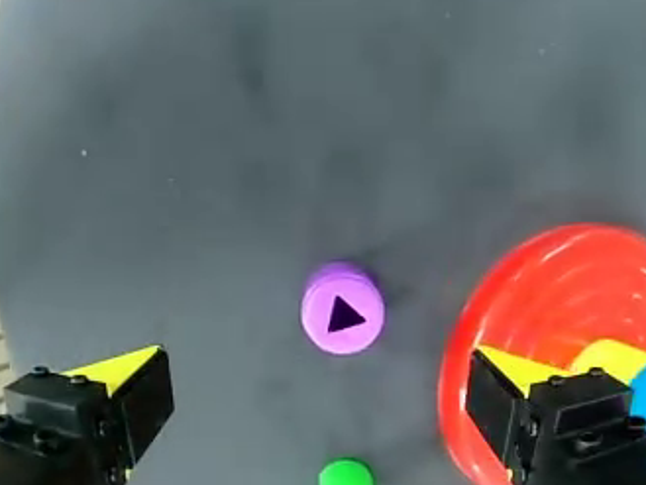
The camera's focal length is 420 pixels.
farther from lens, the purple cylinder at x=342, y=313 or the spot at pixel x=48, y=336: The spot at pixel x=48, y=336.
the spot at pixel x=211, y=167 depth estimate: 205 mm.
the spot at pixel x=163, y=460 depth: 204 mm.
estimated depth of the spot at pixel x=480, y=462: 177 mm.
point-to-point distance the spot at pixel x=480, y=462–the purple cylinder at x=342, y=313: 113 mm.
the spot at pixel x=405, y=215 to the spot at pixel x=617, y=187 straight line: 133 mm.
